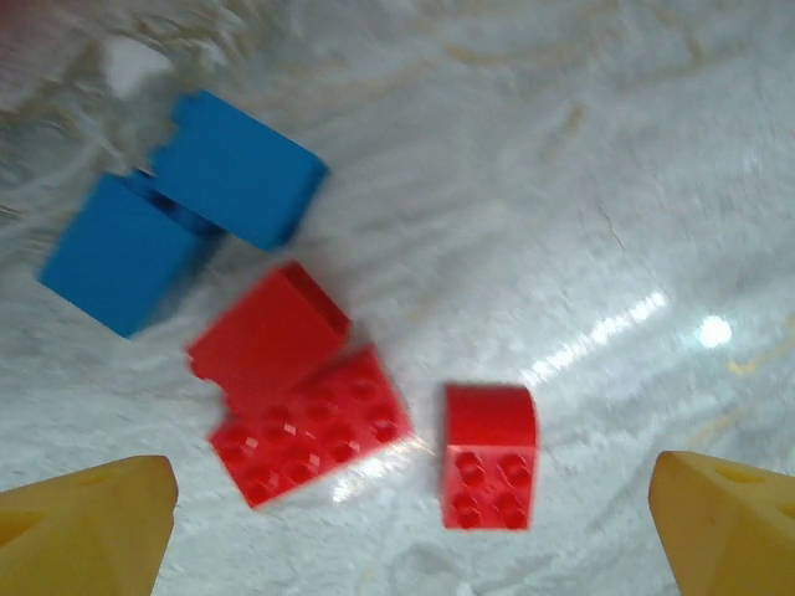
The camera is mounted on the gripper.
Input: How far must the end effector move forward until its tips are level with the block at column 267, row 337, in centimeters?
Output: About 6 cm along the axis.
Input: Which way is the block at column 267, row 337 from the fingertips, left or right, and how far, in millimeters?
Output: My estimate is 43 mm left.
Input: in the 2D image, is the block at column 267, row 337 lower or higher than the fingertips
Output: In the 2D image, the block at column 267, row 337 appears higher than the fingertips.
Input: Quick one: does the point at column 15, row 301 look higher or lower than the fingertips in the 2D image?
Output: In the 2D image, the point at column 15, row 301 appears higher than the fingertips.
